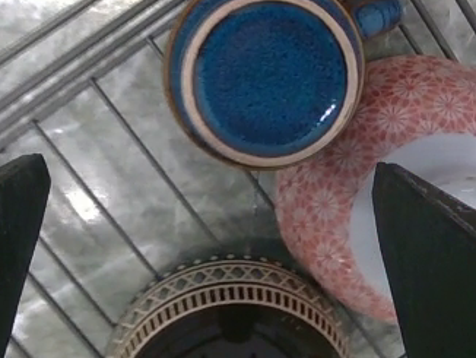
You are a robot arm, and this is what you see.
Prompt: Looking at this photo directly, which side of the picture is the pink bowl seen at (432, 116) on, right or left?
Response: Right.

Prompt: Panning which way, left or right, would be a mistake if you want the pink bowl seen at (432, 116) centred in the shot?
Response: Left.

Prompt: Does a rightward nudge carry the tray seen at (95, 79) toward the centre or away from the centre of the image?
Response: Toward the centre.

